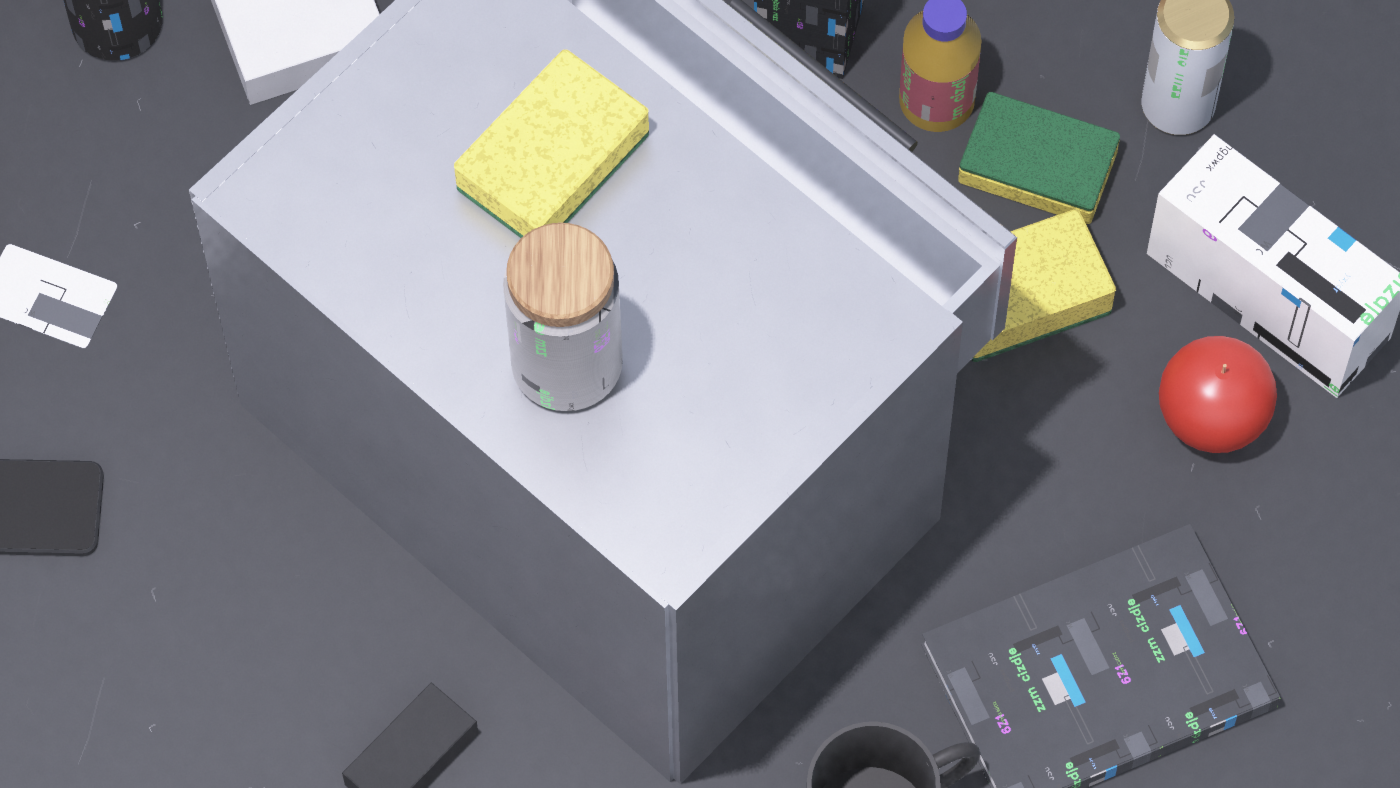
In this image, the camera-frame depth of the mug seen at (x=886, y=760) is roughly 2.95 m.
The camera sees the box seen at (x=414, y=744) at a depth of 2.95 m.
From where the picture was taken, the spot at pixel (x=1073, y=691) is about 2.97 m away.
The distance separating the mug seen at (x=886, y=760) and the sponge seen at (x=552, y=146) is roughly 0.49 m.
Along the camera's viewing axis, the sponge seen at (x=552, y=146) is 2.77 m out.
